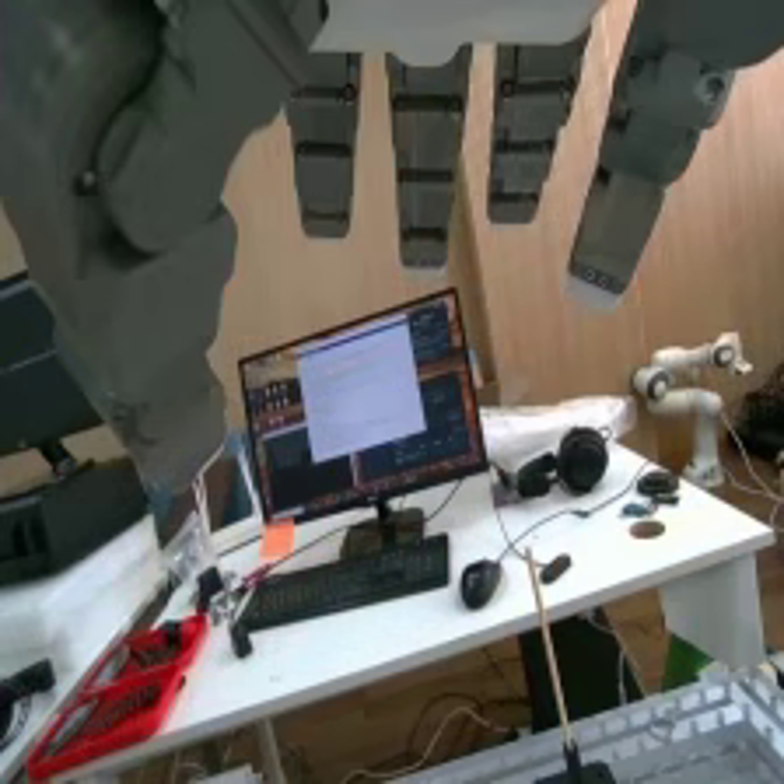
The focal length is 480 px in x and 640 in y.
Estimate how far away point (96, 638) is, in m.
1.062
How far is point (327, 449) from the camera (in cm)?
112.0
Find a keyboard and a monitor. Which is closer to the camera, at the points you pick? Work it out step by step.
Keyboard: at (404, 568), depth ≈ 94.9 cm
Monitor: at (376, 411), depth ≈ 110.4 cm
Depths: 94.9 < 110.4
Answer: keyboard
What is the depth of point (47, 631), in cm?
97.8
